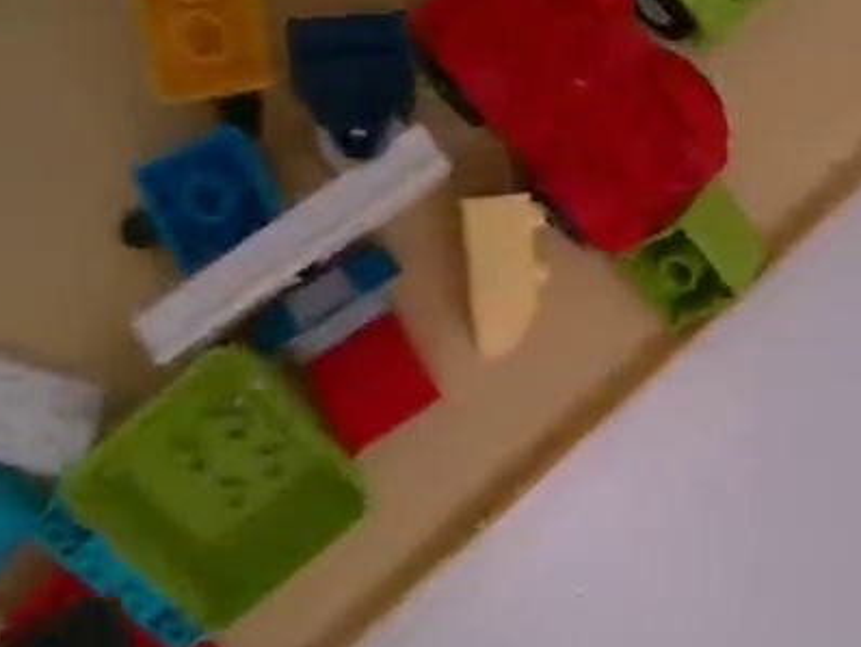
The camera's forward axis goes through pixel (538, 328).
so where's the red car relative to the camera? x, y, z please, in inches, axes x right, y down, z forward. (0.4, -3.0, 9.7)
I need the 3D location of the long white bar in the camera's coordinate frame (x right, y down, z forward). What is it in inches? (-2.6, -0.9, 9.1)
